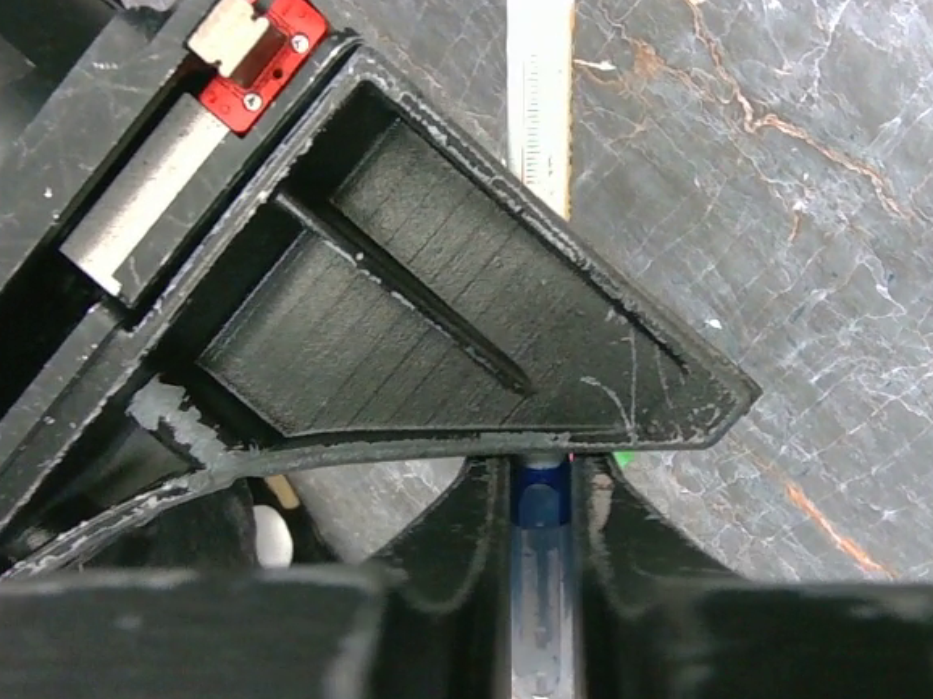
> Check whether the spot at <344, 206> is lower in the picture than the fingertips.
no
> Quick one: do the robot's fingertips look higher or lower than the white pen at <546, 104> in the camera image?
lower
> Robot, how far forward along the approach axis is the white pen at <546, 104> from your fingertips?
1.9 centimeters
